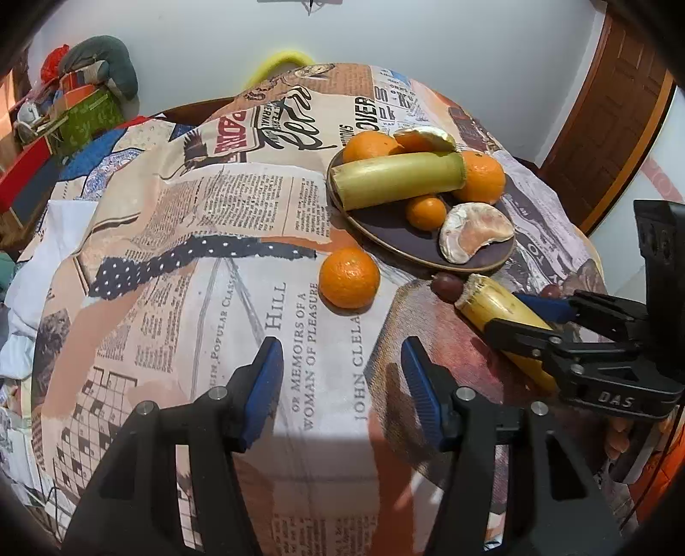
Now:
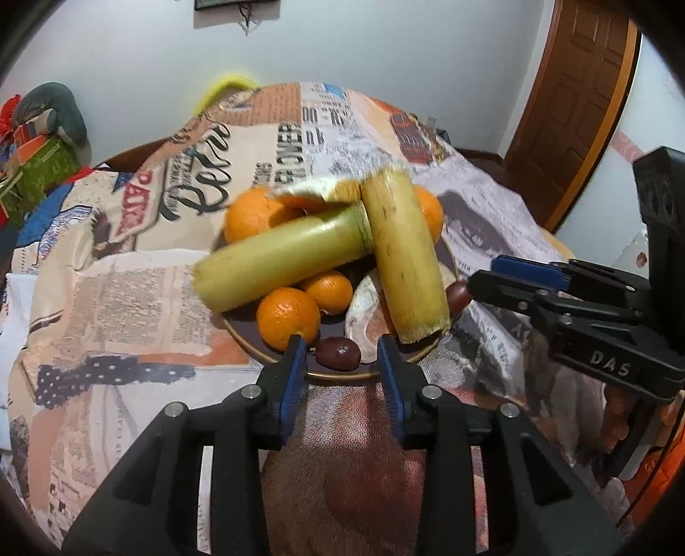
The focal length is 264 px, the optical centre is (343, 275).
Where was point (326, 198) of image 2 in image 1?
[444, 139]
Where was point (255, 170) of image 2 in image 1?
[339, 129]
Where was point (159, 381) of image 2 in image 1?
[282, 256]
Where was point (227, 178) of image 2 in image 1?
[315, 131]
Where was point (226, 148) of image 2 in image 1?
[308, 107]
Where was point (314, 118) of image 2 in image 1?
[385, 98]
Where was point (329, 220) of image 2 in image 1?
[442, 156]
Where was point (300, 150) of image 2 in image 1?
[376, 121]
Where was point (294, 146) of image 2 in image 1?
[370, 116]
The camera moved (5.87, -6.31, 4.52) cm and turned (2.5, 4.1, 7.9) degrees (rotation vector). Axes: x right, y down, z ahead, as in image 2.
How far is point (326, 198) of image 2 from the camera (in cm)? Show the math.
Match in image 1: (444, 139)
Lens distortion: too large to triangulate
Estimated depth ≈ 13.2 cm
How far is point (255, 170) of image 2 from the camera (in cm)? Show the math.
Match in image 1: (339, 129)
Lens distortion: too large to triangulate
Estimated depth ≈ 33.4 cm
